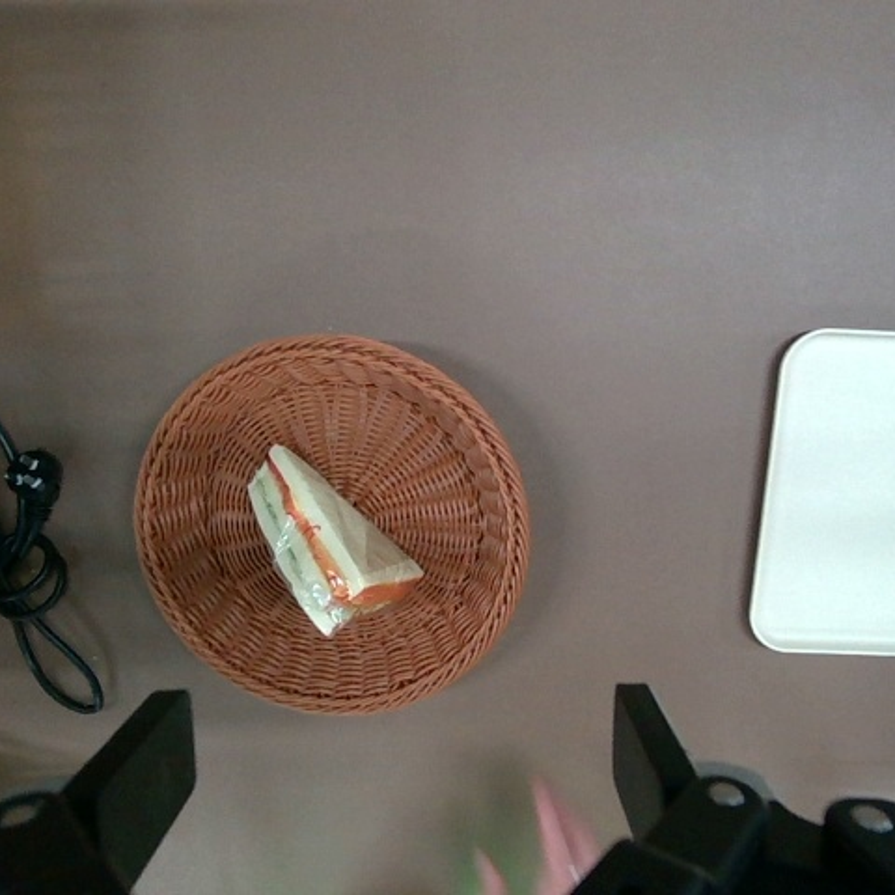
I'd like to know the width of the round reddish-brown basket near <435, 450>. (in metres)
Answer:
0.290 metres
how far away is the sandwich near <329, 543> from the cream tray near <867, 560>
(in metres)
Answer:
0.430 metres
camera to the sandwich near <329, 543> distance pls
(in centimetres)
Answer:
48.6 centimetres
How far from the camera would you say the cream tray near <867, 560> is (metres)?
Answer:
0.590 metres
